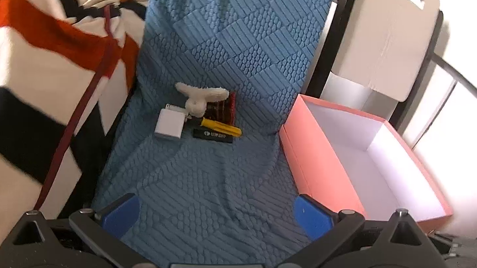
will need to grip the small white block @ <169, 126>, how wide is it
I need it in cm.
Answer:
5.0
Length of the straight line joining the blue textured cushion @ <237, 13> and the pink box @ <347, 158> in cm?
Answer:
44.3
Tell me how far into the scene the blue textured cushion @ <237, 13> sits, measured from the camera. I need it in cm.
Answer:
43.6
